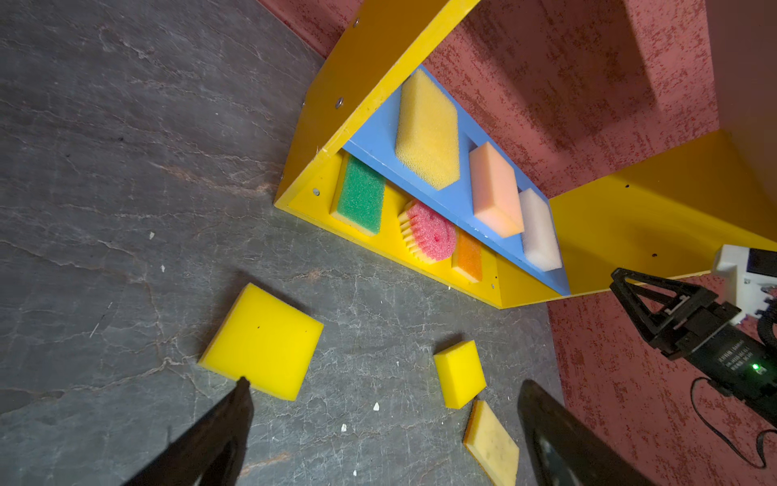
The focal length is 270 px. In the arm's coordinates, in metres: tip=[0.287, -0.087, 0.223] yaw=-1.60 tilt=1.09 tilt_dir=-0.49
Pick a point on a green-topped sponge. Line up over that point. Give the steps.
Green-topped sponge: at (357, 203)
Spot straight below the gripper: (221, 390)
Gap right in the picture ~ 0.110 m
Gap up in the picture ~ 0.211 m
Picture right, in the arm's axes = (cos(yaw), sin(yaw)) = (cos(-1.60), sin(-1.60)) = (-0.029, -1.000)
Picture up, in the arm's axes = (-sin(yaw), cos(yaw)) = (1.000, -0.029)
Move = gap right * picture right + gap up * picture up = 0.110 * (-0.029, -1.000) + 0.211 * (1.000, -0.029) = (0.208, -0.116) m
Target = tip + move = (0.287, -0.087) + (0.208, -0.116) = (0.495, -0.203) m
Length of the move = sqrt(0.208**2 + (-0.116)**2) = 0.238 m
Lined up to begin with (within 0.02 m)? 0.238 >= 0.02, so no
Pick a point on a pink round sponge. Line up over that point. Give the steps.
Pink round sponge: at (427, 230)
Spot straight below the gripper: (221, 390)
Gap right in the picture ~ 0.229 m
Gap up in the picture ~ 0.206 m
Picture right, in the arm's axes = (cos(yaw), sin(yaw)) = (cos(-1.60), sin(-1.60)) = (-0.029, -1.000)
Picture up, in the arm's axes = (-sin(yaw), cos(yaw)) = (1.000, -0.029)
Move = gap right * picture right + gap up * picture up = 0.229 * (-0.029, -1.000) + 0.206 * (1.000, -0.029) = (0.199, -0.235) m
Target = tip + move = (0.287, -0.087) + (0.199, -0.235) = (0.486, -0.322) m
Length of the move = sqrt(0.199**2 + (-0.235)**2) = 0.308 m
Lined up to begin with (within 0.02 m)? 0.308 >= 0.02, so no
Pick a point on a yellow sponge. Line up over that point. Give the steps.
Yellow sponge: at (427, 132)
Spot straight below the gripper: (221, 390)
Gap right in the picture ~ 0.094 m
Gap up in the picture ~ 0.214 m
Picture right, in the arm's axes = (cos(yaw), sin(yaw)) = (cos(-1.60), sin(-1.60)) = (-0.029, -1.000)
Picture up, in the arm's axes = (-sin(yaw), cos(yaw)) = (1.000, -0.029)
Move = gap right * picture right + gap up * picture up = 0.094 * (-0.029, -1.000) + 0.214 * (1.000, -0.029) = (0.211, -0.100) m
Target = tip + move = (0.287, -0.087) + (0.211, -0.100) = (0.498, -0.187) m
Length of the move = sqrt(0.211**2 + (-0.100)**2) = 0.233 m
Lined up to begin with (within 0.02 m)? 0.233 >= 0.02, so no
